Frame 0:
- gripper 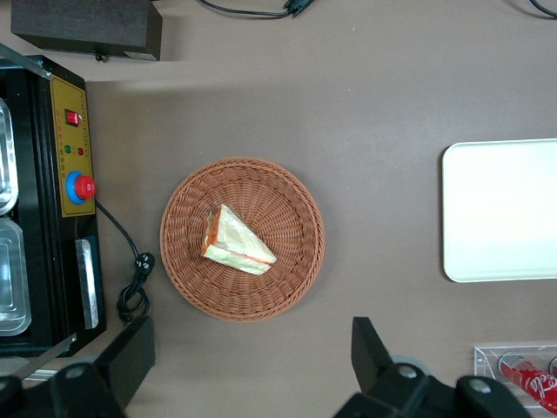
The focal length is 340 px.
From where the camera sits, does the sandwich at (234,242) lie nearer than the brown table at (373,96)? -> Yes
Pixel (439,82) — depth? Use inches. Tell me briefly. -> Looks like 24.7 inches.
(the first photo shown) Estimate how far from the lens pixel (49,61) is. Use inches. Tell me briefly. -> 20.6 inches, roughly.
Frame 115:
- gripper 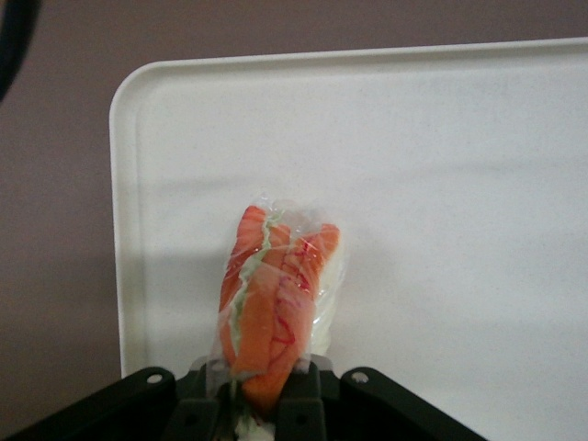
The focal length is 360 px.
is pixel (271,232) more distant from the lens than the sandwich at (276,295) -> Yes
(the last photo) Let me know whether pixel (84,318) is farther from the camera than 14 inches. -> No
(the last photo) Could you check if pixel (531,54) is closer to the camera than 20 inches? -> Yes
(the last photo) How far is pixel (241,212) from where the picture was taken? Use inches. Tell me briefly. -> Estimated at 8.6 inches.
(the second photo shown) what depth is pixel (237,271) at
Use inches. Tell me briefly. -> 5.6 inches.
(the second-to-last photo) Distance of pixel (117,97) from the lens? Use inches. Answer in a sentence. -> Pixel (117,97) sits about 25.1 inches away.
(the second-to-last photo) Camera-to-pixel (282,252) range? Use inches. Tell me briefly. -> Depth: 25.1 inches.
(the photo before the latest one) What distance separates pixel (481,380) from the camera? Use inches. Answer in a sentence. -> That's 3.8 inches.
